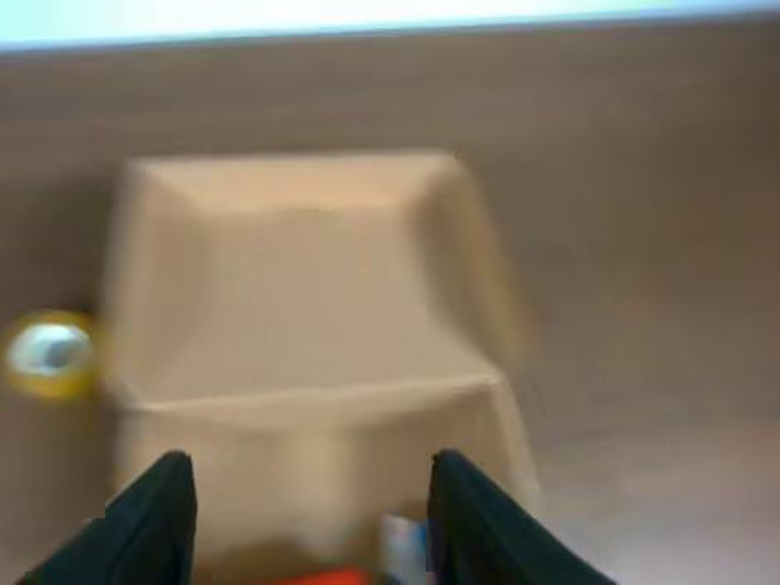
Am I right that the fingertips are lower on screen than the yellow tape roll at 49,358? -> Yes
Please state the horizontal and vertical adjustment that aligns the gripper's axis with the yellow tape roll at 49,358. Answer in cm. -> 17.8 cm to the left, then 12.8 cm down
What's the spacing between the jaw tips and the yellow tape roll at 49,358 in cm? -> Around 31.6 cm
